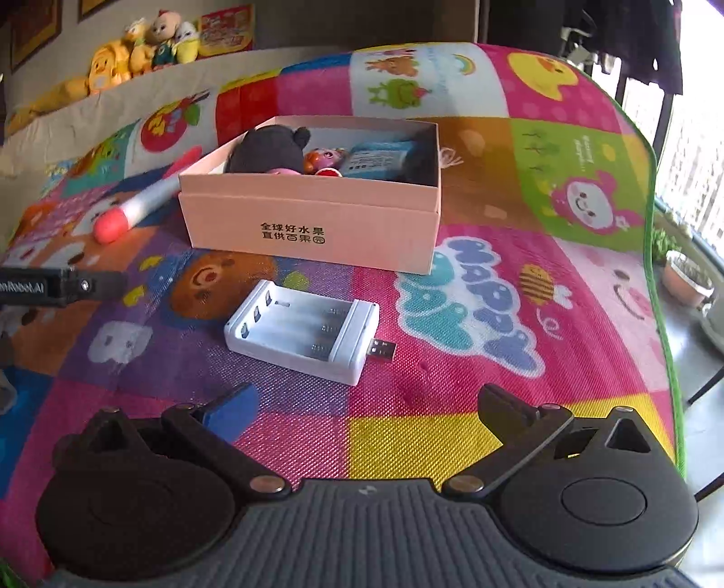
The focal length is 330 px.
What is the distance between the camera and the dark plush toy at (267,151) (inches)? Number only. 10.4
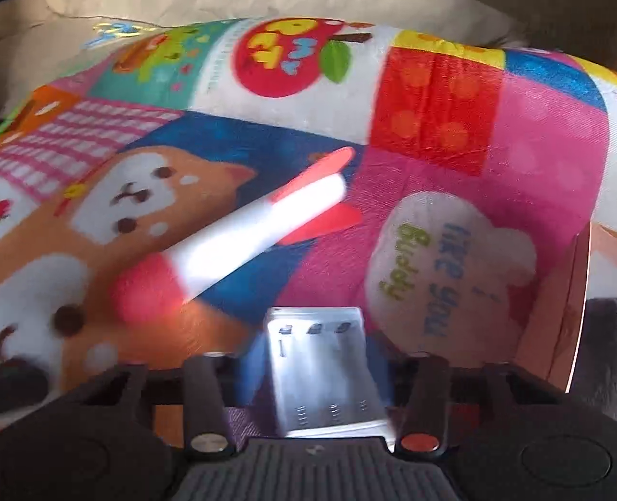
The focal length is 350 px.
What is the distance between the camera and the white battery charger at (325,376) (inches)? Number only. 5.0
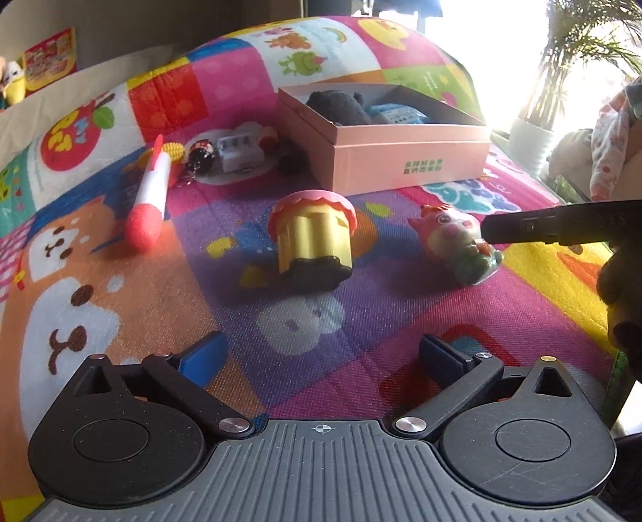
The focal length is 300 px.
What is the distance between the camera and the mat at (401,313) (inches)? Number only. 6.8
